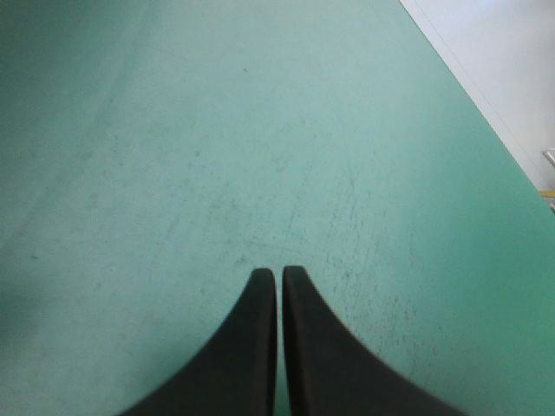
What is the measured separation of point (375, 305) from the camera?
0.392 m

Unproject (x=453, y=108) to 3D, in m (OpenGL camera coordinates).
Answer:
(0.241, 0.104, -0.580)

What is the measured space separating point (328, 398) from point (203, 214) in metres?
0.234

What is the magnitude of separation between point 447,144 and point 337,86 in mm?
211

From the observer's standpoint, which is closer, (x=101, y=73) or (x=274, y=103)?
(x=101, y=73)

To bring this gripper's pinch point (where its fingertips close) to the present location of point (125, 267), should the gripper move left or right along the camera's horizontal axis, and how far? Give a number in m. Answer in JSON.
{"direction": "left", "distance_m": 0.087}

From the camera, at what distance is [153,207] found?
265 millimetres

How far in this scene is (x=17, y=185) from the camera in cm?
21.9

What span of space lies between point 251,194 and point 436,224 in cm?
27.2

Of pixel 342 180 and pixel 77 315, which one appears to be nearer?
pixel 77 315

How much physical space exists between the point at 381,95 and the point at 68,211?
13.60 inches

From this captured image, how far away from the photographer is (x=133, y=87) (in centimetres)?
27.1

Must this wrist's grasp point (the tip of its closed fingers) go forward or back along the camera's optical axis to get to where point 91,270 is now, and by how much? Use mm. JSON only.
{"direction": "forward", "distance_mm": 115}

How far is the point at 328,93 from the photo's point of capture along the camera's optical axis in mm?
404

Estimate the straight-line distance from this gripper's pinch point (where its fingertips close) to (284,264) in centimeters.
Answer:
21.1

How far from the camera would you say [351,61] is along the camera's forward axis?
17.33 inches

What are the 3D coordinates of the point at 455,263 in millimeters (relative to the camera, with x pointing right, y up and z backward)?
(213, -91, -506)

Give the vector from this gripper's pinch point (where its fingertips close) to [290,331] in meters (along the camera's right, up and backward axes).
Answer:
(0.002, 0.000, 0.028)

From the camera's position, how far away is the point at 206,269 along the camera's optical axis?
0.282 metres

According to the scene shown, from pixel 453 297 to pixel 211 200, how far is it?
336 mm

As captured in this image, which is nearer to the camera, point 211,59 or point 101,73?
point 101,73

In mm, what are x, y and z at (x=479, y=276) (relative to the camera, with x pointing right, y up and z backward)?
(256, -112, -541)

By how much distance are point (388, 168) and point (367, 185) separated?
4.6cm

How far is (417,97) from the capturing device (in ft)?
1.708

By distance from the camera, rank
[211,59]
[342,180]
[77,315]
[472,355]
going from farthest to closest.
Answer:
[472,355], [342,180], [211,59], [77,315]

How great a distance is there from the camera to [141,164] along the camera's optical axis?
0.266m

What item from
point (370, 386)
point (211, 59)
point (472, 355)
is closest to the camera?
point (370, 386)
